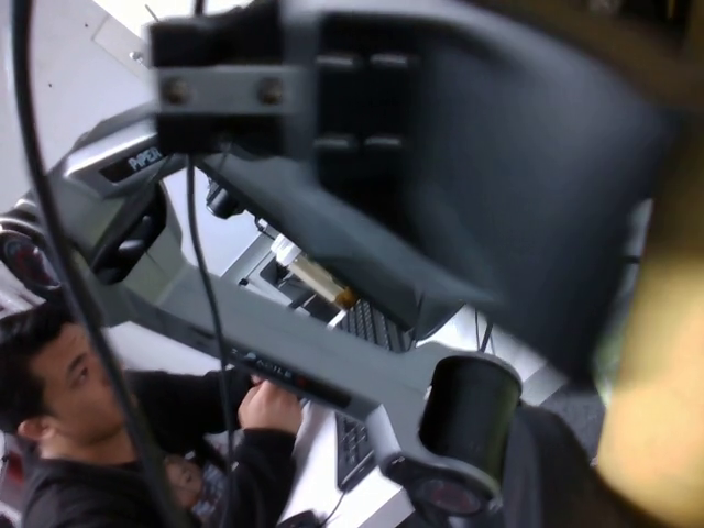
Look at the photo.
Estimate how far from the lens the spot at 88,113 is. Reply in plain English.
Roughly 238 cm from the viewpoint.
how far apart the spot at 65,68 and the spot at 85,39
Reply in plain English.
Close to 13 cm.
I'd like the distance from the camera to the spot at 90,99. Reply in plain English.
Maybe 236 cm.
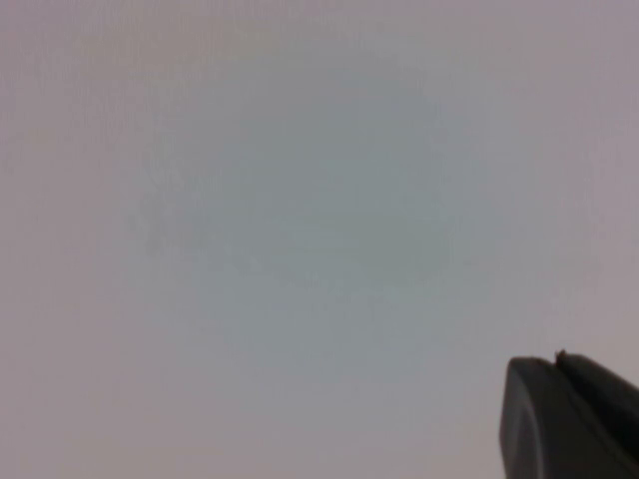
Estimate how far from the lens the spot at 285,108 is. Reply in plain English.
Roughly 33 cm from the viewpoint.
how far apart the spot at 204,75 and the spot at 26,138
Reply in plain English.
Close to 11 cm.
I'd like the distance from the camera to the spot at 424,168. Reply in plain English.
Maybe 34 cm.
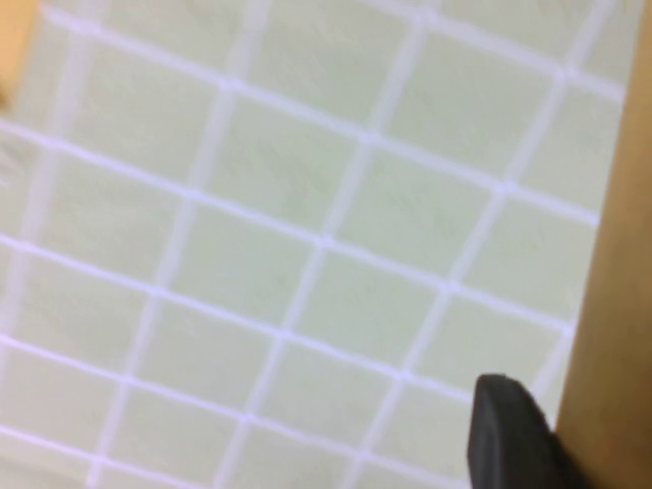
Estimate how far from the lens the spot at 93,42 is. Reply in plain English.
Roughly 19 cm from the viewpoint.
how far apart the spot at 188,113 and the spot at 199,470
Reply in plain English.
Close to 14 cm.
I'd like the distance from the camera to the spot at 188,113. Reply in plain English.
Maybe 19 cm.
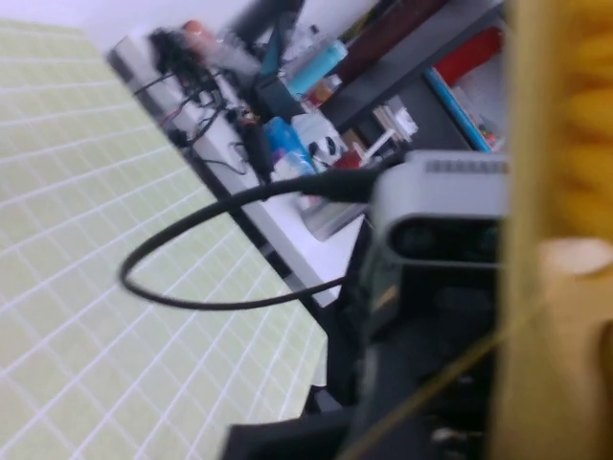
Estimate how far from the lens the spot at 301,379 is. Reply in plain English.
Roughly 76 cm from the viewpoint.
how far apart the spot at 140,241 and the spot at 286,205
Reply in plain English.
Close to 53 cm.
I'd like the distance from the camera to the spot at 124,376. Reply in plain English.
Maybe 51 cm.
